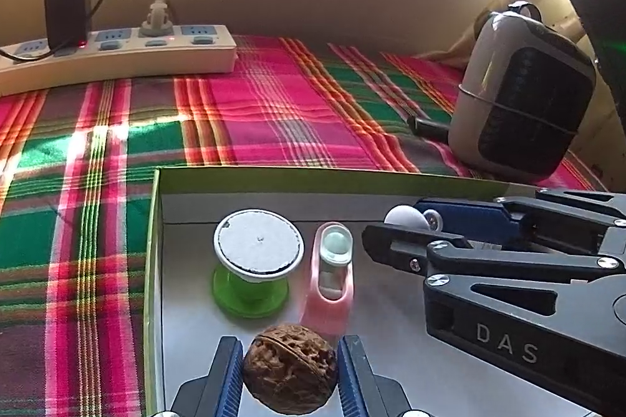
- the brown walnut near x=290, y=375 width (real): 2.9 centimeters
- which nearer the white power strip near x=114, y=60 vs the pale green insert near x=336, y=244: the pale green insert
